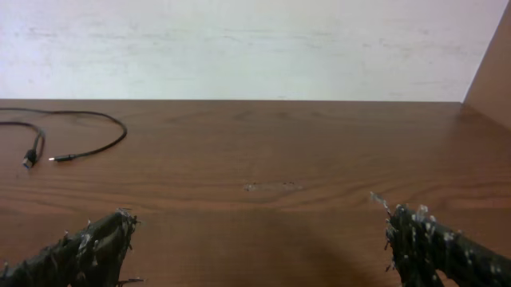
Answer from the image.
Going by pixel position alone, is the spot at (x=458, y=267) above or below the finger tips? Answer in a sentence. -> In the camera image, the spot at (x=458, y=267) is below the finger tips.
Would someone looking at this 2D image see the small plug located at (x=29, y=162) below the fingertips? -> Nope.
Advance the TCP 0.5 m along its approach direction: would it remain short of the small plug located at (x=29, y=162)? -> nope
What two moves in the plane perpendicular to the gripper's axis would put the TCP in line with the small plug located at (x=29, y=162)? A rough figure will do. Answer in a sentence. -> The gripper should go 0.34 m left and 0.12 m down.
